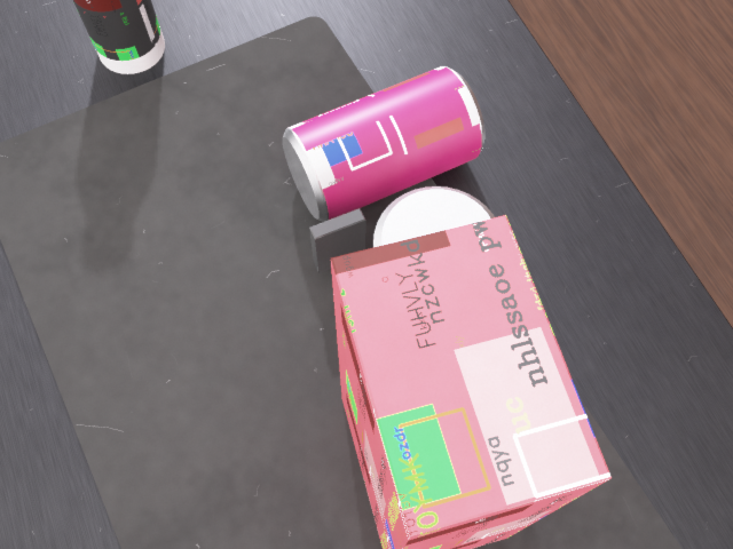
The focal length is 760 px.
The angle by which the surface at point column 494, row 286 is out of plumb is 90°.
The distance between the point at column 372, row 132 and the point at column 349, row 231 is 64 millimetres.
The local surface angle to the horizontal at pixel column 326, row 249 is 90°.
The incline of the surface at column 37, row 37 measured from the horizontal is 0°.
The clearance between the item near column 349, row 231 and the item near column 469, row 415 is 86 millimetres.
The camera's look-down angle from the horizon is 65°.
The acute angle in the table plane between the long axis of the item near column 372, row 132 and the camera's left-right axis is 26°.
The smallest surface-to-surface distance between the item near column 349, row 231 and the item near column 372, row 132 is 12 millimetres.
